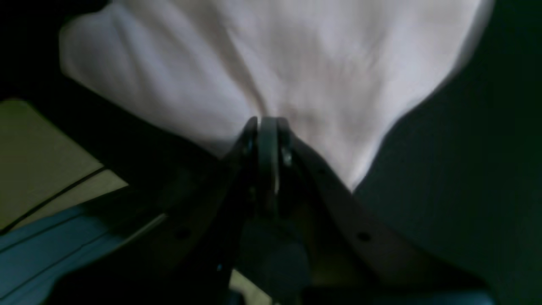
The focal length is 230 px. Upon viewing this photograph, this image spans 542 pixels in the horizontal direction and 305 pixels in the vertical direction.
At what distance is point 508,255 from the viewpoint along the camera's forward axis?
7.19 inches

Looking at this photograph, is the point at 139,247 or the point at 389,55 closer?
the point at 139,247

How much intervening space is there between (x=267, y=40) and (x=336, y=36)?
0.048 m

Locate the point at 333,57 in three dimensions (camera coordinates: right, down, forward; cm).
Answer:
(4.3, -6.6, 16.0)

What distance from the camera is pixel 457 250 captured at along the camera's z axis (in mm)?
183

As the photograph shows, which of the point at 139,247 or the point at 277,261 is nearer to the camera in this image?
the point at 139,247

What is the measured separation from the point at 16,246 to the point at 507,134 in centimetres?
37.6

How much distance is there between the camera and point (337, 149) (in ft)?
0.563

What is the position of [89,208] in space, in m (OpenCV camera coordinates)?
(-0.179, 0.055, 0.226)

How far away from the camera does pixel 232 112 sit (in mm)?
168

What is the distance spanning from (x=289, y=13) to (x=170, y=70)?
0.304 ft

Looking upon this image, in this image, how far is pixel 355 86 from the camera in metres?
0.164

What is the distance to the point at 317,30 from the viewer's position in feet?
0.523

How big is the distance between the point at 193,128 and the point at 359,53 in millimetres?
129

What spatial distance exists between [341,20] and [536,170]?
0.606ft

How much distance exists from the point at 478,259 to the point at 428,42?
17.4 cm

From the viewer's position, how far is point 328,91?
0.539 ft

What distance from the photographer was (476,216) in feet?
0.585

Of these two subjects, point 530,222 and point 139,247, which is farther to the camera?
point 530,222

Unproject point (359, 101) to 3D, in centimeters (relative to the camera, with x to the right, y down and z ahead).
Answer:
(6.3, -3.7, 16.6)

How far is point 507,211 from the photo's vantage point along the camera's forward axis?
0.177 m
